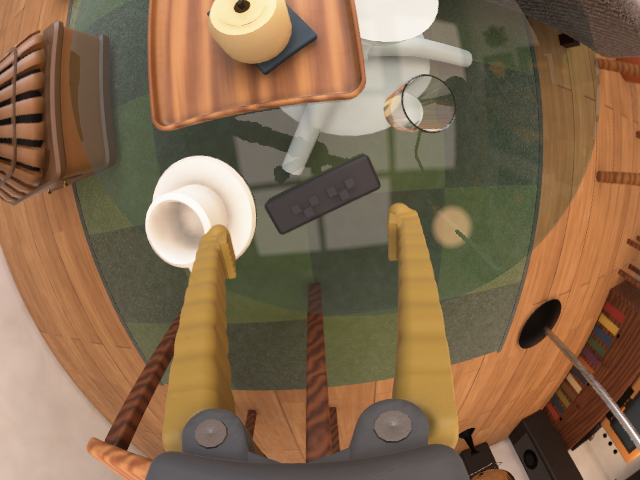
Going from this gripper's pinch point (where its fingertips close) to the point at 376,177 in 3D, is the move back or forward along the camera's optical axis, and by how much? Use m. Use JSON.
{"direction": "forward", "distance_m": 0.148}

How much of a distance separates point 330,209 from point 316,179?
0.168 feet

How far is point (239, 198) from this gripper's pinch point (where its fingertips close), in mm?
205

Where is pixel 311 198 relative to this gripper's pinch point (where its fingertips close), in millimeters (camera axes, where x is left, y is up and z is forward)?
(3, 57, 152)

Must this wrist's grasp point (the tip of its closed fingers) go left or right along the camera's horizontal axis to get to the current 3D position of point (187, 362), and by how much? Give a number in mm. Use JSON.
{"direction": "left", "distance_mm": 38}

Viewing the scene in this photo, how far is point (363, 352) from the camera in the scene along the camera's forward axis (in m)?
1.149

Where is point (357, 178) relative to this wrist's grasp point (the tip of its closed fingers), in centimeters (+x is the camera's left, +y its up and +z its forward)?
(-6.6, 8.7, 14.7)

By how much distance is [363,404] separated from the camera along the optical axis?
1339 millimetres

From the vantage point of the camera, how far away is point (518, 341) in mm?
1239

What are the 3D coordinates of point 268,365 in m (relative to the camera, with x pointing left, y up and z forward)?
(0.255, -0.622, 1.168)

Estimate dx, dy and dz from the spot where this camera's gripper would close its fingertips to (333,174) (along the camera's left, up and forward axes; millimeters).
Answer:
(-30, 92, 144)

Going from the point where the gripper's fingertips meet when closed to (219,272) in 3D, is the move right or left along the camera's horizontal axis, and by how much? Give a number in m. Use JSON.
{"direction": "left", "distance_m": 0.058}

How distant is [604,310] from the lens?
48.02 inches

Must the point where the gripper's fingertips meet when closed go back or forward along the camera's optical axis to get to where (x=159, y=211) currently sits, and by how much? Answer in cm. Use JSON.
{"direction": "forward", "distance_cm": 9.6}

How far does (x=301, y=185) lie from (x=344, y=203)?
0.233ft

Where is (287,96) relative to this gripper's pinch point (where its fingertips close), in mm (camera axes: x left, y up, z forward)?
(38, 208, 110)

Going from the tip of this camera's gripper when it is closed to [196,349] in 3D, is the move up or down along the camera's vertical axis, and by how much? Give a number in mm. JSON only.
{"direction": "down", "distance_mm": 47}

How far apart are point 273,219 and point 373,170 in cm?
17.1

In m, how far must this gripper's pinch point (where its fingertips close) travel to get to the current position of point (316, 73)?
0.261

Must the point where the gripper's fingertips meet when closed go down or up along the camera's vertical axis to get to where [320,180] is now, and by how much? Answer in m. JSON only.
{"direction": "up", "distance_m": 0.083}
